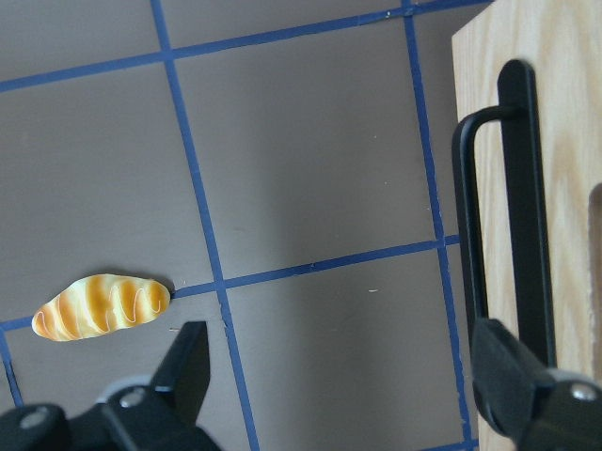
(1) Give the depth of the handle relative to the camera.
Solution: 25.5 cm
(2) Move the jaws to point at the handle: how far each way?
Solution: 10.7 cm right / 8.4 cm up
